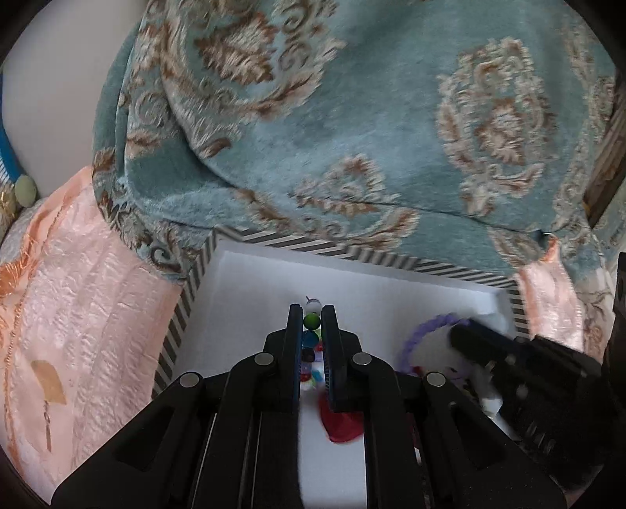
Q1. Quick one: depth of the white striped-rim box at (352,255)? (in centimetres)
A1. ~20.3 cm

